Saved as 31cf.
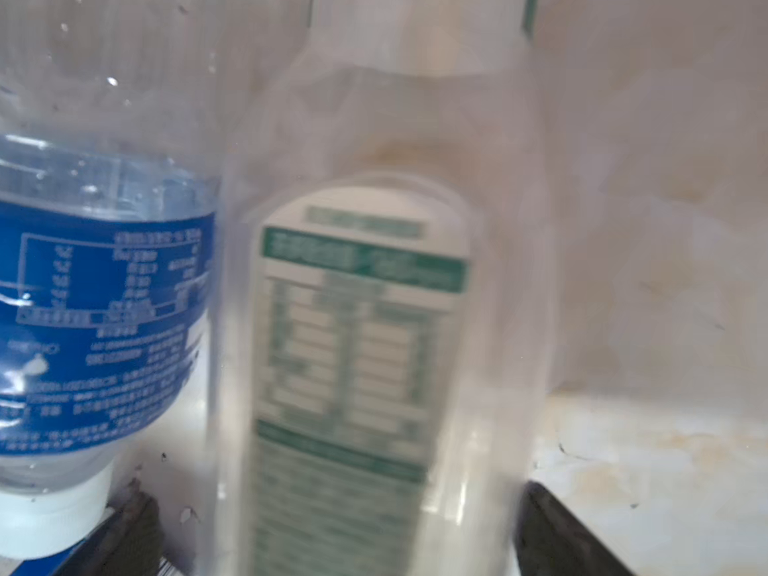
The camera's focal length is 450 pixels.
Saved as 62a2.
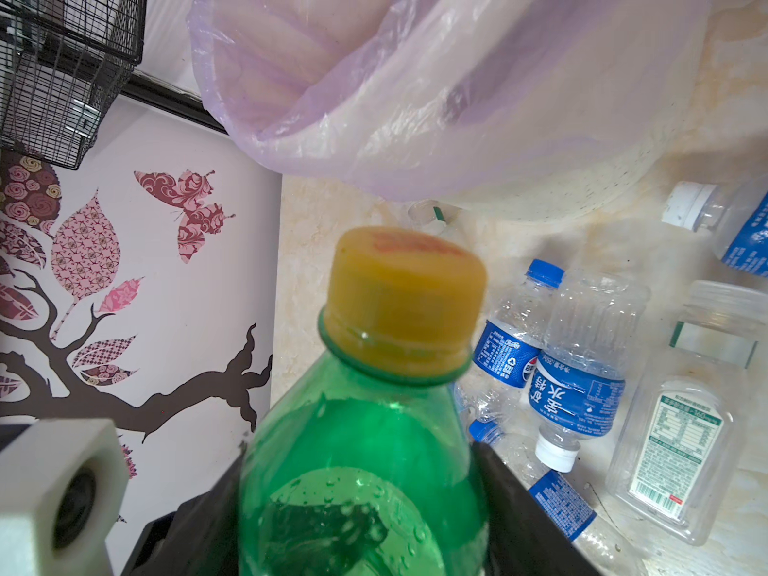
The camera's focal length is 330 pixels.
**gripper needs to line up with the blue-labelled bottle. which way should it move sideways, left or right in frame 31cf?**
Left

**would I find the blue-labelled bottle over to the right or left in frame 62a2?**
Right

